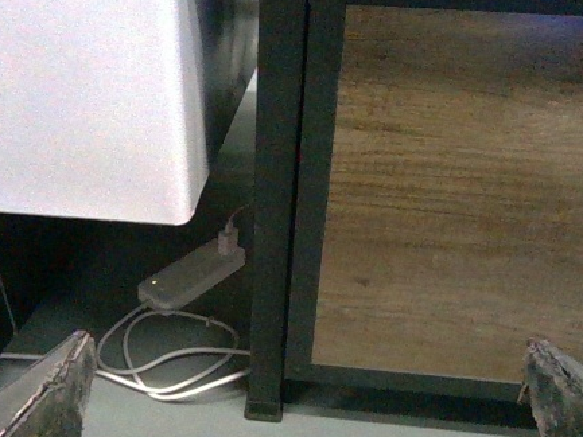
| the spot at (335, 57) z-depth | 18.0 inches. |
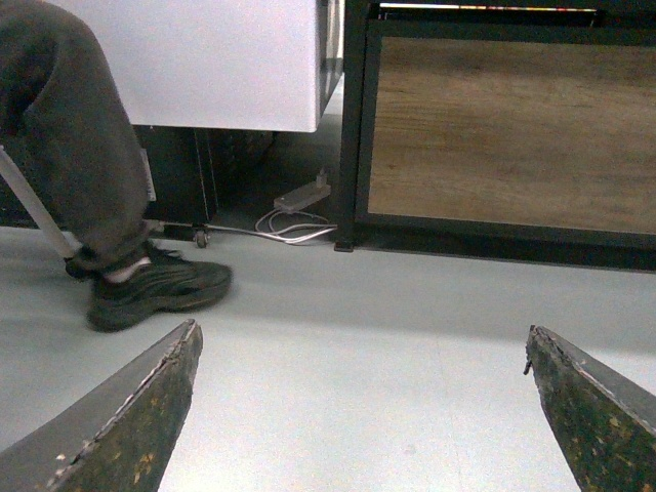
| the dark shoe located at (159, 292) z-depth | 33.7 inches. |
